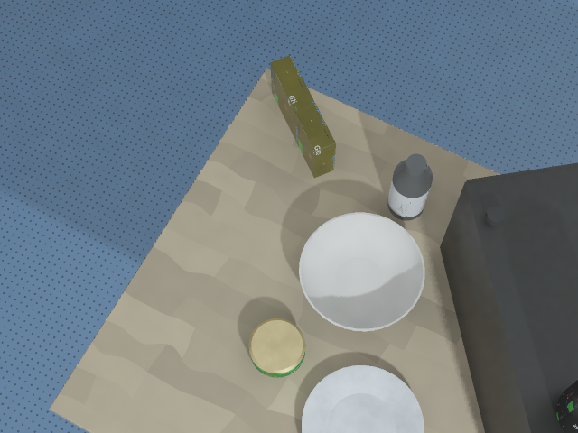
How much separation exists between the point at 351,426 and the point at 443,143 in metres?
1.17

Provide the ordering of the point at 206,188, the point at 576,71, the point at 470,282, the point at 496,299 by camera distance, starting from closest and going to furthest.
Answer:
the point at 496,299 → the point at 470,282 → the point at 206,188 → the point at 576,71

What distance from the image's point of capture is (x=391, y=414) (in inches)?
52.97

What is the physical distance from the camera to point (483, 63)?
96.50 inches

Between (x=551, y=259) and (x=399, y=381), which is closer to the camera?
(x=551, y=259)

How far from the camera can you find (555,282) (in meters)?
1.17

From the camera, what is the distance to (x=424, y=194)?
4.561 feet

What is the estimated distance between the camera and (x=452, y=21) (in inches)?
98.67

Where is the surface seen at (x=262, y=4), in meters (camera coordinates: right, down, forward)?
(-0.074, -0.594, 2.537)

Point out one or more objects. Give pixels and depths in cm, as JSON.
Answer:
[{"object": "can", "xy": [277, 347], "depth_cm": 135.6}, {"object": "box", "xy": [302, 116], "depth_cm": 143.9}]

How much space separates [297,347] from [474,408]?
0.28m

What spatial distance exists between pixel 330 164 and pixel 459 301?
0.30 meters

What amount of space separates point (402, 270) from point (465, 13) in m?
1.30

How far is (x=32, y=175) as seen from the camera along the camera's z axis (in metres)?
2.34

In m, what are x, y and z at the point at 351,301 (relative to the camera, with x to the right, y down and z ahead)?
(0.098, 0.133, 1.415)

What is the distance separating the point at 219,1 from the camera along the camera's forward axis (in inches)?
100.09

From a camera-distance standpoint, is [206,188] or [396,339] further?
[206,188]

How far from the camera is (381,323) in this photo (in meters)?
1.38
